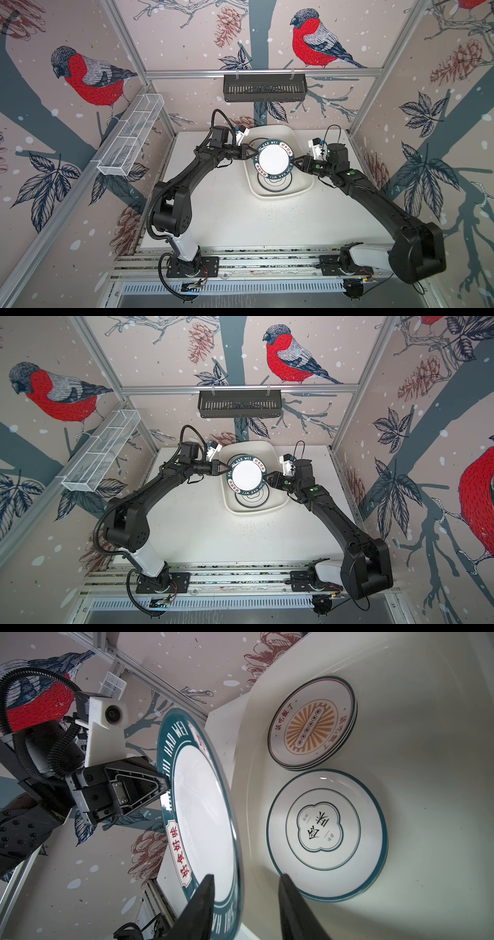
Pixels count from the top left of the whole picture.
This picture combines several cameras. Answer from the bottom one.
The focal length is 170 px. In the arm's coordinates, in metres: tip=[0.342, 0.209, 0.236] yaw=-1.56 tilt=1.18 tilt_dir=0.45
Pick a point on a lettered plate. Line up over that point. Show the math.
Lettered plate: pixel (203, 813)
Spot straight below the gripper: (356, 886)
Offset right in the image ≈ -0.061 m
Offset up in the image ≈ 0.056 m
Image right, in the arm's axes = (cos(yaw), sin(yaw)) = (cos(-1.56), sin(-1.56)) = (0.011, -1.000)
Image up, in the arm's axes = (-sin(yaw), cos(yaw)) = (1.000, 0.011)
Move = offset right × image right + offset up × image up = -0.061 × (0.011, -1.000) + 0.056 × (1.000, 0.011) = (0.055, 0.062) m
Target = tip + move = (0.342, 0.209) + (0.055, 0.062) = (0.397, 0.271) m
Length of the move = √(0.055² + 0.062²) = 0.083 m
Lined up already (within 0.02 m)? 0.083 ≥ 0.02, so no
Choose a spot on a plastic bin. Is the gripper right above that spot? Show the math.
Plastic bin: pixel (428, 712)
Spot straight below the gripper: (356, 886)
Offset right in the image ≈ 0.138 m
Offset up in the image ≈ 0.187 m
Image right, in the arm's axes = (cos(yaw), sin(yaw)) = (cos(-1.56), sin(-1.56)) = (0.011, -1.000)
Image up, in the arm's axes = (-sin(yaw), cos(yaw)) = (1.000, 0.011)
Move = offset right × image right + offset up × image up = 0.138 × (0.011, -1.000) + 0.187 × (1.000, 0.011) = (0.189, -0.136) m
Target = tip + move = (0.342, 0.209) + (0.189, -0.136) = (0.531, 0.073) m
Length of the move = √(0.189² + (-0.136)²) = 0.233 m
Lined up (within 0.02 m)? 0.233 ≥ 0.02, so no
